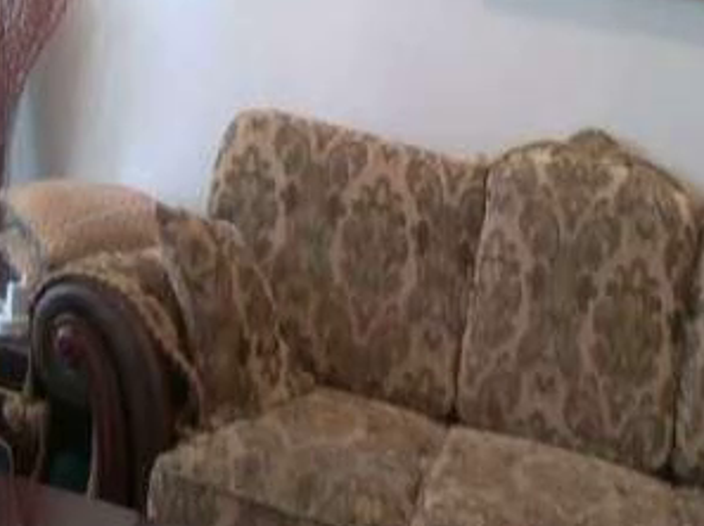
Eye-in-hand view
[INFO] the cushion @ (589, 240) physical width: 0.52 m.
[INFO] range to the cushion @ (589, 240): 1.95 m.
